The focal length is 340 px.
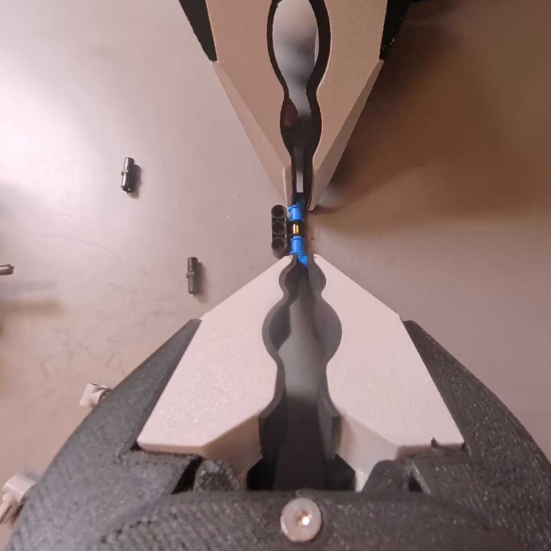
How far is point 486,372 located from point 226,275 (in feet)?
0.400

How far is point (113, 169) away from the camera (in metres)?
0.174

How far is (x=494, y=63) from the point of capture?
0.191 meters

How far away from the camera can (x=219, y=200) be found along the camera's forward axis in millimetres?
168

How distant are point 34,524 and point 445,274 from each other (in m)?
0.158

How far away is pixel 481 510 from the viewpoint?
51 mm

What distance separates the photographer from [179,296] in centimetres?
15.3

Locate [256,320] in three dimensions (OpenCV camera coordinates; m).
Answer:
(-0.005, 0.013, 0.095)

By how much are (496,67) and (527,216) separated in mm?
95

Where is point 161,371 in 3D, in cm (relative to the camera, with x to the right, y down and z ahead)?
(-2.7, 2.3, 8.1)

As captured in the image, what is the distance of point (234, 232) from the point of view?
162 mm

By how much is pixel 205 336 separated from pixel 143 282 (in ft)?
0.251

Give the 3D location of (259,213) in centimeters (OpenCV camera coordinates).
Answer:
(-0.7, -2.9, 16.5)

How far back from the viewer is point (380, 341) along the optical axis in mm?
86

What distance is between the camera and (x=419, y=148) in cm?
17.4

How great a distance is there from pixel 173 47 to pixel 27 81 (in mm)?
77

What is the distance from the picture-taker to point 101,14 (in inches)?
8.12
